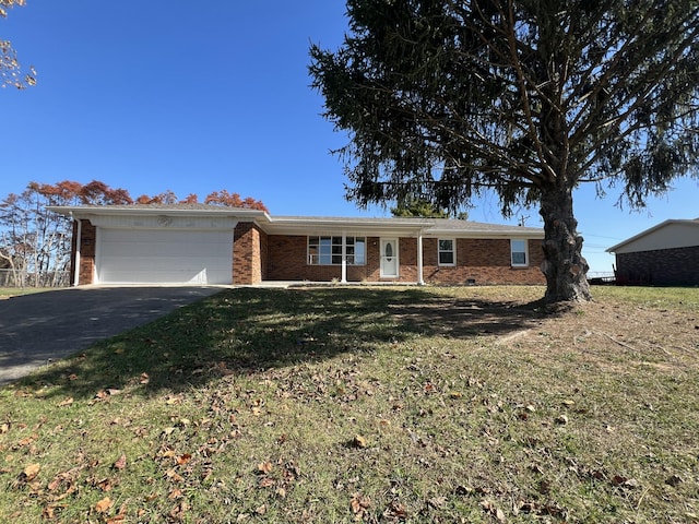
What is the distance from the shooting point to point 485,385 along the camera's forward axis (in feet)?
13.3

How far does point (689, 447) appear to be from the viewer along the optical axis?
2902 mm

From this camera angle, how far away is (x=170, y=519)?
231 centimetres

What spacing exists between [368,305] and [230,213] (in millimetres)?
7175

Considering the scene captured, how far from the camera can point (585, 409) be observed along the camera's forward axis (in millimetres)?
3490

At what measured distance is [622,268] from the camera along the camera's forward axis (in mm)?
24984

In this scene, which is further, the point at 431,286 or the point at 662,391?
the point at 431,286

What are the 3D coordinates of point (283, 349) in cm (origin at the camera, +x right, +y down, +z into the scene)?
(-91, 121, 521)

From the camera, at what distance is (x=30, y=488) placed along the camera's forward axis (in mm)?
2551

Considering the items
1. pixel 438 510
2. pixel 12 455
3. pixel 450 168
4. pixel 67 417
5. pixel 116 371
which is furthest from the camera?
pixel 450 168

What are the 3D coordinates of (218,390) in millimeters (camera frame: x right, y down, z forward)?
(-1362, 1339, 3965)

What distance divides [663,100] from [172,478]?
419 inches

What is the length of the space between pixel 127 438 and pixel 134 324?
3.85 metres

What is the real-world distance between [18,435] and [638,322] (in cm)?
851

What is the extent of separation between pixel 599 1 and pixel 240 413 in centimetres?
816

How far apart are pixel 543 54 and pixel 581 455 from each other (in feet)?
23.5

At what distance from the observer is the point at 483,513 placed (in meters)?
2.34

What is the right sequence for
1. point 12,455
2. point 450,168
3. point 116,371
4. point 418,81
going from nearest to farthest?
point 12,455 < point 116,371 < point 418,81 < point 450,168

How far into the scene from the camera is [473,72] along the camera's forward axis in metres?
7.60

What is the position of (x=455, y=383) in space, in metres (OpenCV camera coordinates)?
(1.16, 1.33, 4.14)

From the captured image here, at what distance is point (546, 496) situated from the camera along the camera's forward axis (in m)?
2.46

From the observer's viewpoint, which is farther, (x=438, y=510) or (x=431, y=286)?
(x=431, y=286)

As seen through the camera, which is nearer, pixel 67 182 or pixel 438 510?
pixel 438 510
